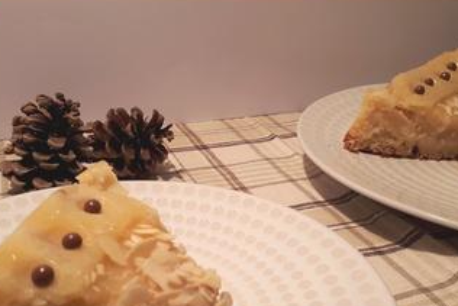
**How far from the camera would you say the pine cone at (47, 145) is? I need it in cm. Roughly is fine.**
49cm

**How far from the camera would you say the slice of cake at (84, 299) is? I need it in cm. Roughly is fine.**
33cm

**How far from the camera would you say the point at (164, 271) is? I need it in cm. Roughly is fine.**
34cm

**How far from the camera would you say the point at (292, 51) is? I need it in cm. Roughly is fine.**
63cm

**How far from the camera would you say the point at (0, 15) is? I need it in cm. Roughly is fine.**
54cm

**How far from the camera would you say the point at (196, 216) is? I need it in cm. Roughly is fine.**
41cm

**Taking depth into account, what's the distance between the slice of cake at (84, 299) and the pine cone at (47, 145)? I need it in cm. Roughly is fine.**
18cm

